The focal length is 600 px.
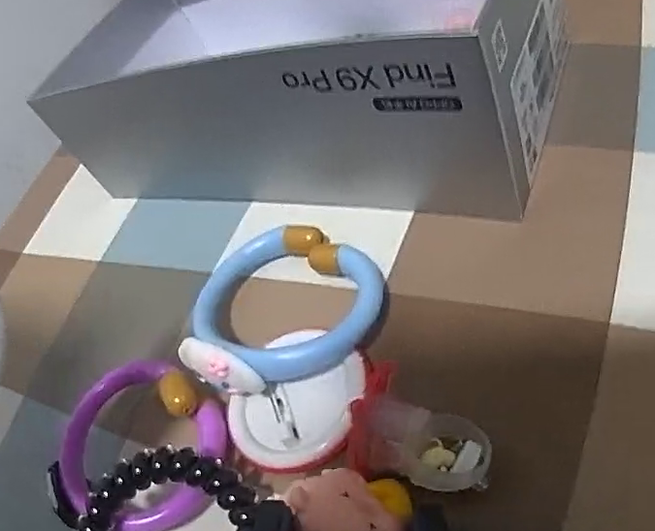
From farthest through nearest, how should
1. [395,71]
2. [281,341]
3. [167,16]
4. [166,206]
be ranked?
[167,16] > [166,206] > [281,341] > [395,71]

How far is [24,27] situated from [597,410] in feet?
3.783

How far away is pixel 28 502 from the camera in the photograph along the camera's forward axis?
0.171 metres

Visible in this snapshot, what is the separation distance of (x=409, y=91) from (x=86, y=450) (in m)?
0.143

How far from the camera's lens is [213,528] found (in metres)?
0.140

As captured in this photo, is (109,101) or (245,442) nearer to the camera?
(245,442)

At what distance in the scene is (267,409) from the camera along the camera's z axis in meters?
0.153

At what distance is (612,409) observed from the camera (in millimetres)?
120

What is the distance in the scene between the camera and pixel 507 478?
121mm

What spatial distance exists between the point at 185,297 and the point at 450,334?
92mm

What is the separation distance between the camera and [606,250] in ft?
0.479

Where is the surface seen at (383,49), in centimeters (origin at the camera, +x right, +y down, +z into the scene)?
(1.2, -5.1, 13.3)

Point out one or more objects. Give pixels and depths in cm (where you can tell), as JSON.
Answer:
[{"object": "black coil tie", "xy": [144, 527]}, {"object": "pig-face charm", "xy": [352, 527], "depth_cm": 10.4}]

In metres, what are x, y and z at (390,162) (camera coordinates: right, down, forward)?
(0.017, -0.029, 0.166)

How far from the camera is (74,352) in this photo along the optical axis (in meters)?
0.205

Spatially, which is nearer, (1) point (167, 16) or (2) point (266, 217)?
(2) point (266, 217)

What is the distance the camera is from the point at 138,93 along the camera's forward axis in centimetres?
18.3

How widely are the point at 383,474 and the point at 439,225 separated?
0.080 m
